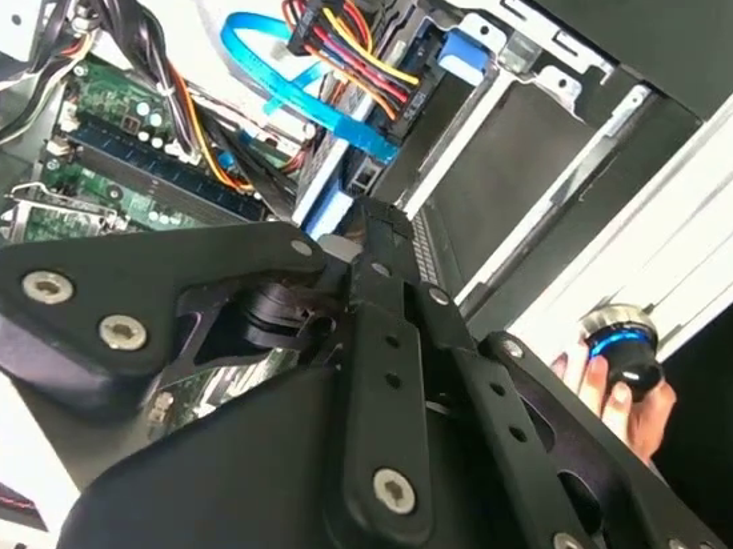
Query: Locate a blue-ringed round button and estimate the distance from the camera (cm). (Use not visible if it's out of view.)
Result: (620, 345), 44 centimeters
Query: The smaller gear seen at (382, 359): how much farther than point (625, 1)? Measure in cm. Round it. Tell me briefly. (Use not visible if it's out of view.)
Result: not visible
